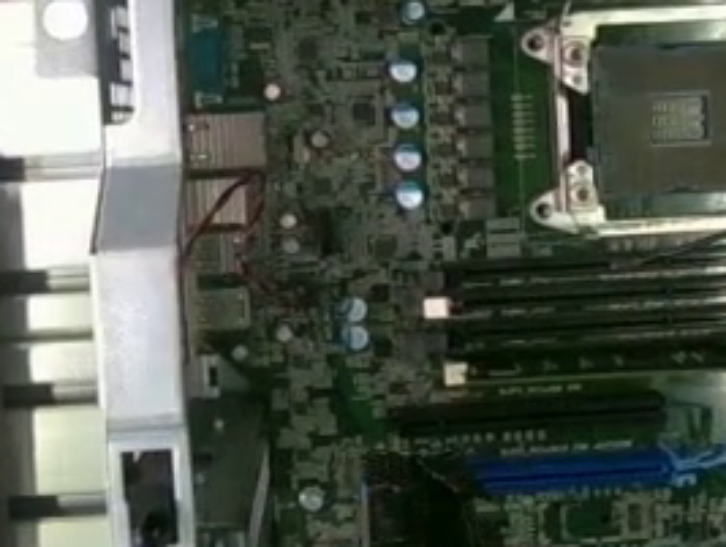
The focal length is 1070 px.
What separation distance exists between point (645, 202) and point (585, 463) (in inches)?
3.56

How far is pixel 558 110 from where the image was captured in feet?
1.150

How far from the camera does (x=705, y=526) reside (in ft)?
1.232

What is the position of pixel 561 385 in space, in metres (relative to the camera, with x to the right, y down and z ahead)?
(0.067, 0.037, 0.367)

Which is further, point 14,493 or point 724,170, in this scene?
point 14,493

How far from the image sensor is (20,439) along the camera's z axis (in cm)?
38.5

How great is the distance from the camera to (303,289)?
1.166 feet

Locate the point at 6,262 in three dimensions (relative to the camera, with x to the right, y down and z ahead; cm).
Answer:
(-12.5, -0.4, 37.6)

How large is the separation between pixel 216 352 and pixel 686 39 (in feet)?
0.613

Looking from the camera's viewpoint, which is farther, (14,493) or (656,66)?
(14,493)

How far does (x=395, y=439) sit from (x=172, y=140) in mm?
177

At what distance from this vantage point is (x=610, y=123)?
35.3cm

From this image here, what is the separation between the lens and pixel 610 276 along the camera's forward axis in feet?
1.183

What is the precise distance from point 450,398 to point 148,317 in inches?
6.91

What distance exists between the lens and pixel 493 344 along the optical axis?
0.359 m

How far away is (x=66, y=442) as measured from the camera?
38.6 cm
